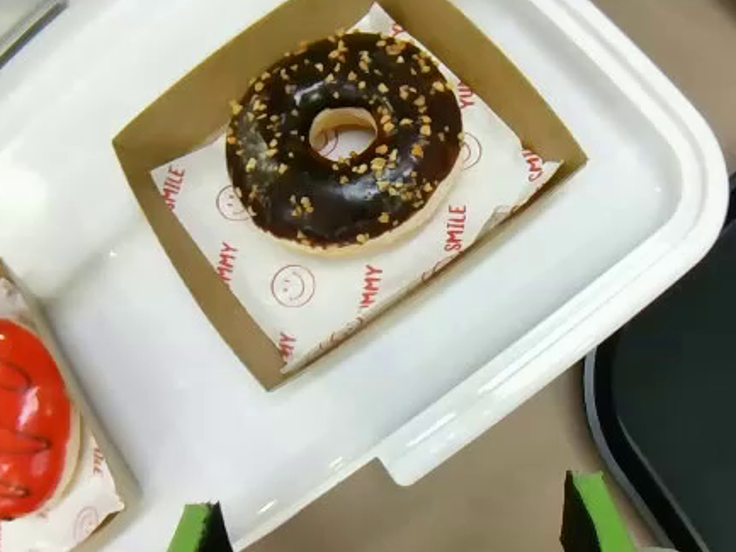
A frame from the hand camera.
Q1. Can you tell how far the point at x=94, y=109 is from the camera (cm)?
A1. 28.5

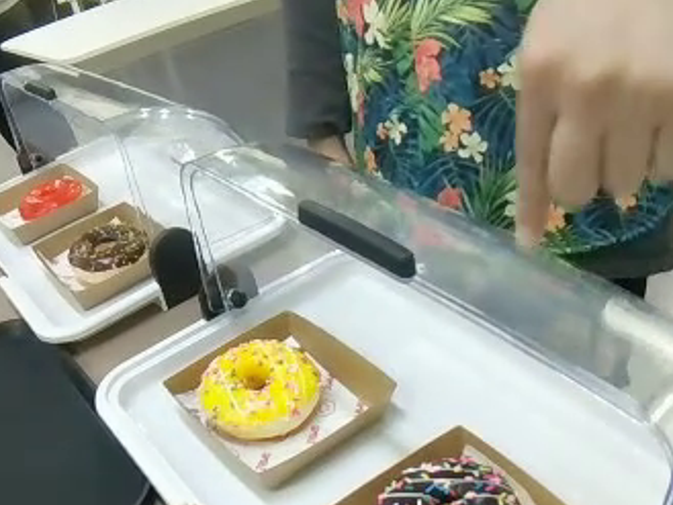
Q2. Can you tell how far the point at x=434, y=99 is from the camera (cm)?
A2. 66.9

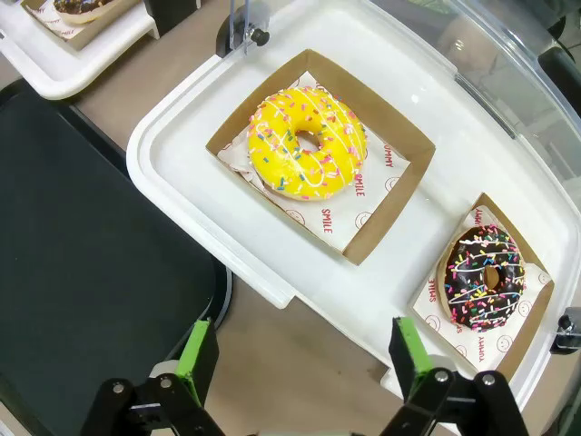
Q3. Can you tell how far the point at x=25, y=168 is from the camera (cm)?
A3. 23.5

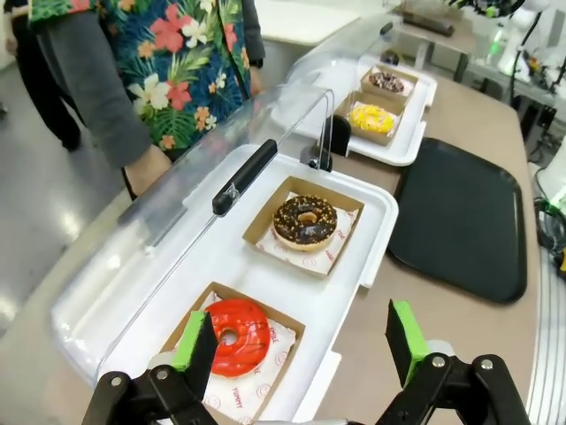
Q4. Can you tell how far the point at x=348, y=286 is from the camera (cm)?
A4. 41.7

